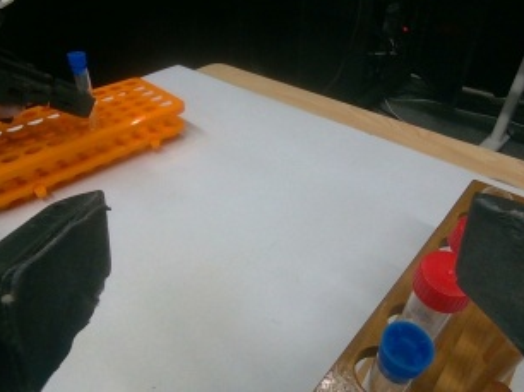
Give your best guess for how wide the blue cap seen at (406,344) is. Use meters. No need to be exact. about 0.02 m
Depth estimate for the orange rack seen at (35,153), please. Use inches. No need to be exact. about 15 in
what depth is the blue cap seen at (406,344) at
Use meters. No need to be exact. about 0.12 m
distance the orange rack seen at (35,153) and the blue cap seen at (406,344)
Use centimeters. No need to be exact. about 38 cm
